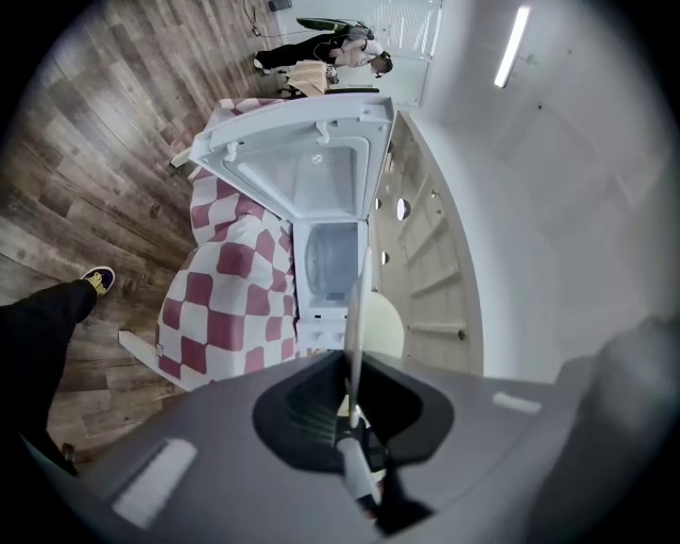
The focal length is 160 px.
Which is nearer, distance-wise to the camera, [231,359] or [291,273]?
[231,359]

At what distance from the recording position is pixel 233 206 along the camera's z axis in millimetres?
308

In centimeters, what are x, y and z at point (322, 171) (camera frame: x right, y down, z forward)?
(-3.2, -16.0, 23.0)

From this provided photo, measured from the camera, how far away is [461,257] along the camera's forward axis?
4.926 ft

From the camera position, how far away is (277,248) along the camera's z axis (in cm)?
43.1

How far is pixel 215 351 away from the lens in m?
0.235

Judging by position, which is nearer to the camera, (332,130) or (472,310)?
(332,130)

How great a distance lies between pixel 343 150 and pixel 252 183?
16.5 cm

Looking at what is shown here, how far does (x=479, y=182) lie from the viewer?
63.94 inches

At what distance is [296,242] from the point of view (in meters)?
0.512

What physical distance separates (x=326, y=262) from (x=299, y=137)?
0.633 meters

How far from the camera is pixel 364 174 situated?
233 millimetres

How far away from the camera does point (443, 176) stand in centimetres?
166.6

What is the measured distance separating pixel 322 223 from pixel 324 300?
28.9 centimetres

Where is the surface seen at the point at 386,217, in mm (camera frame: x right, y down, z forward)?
(1699, -2130, 5975)

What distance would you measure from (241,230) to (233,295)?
0.134 m

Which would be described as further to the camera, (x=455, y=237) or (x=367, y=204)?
(x=455, y=237)

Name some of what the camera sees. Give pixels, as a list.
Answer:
- dish (355, 320)
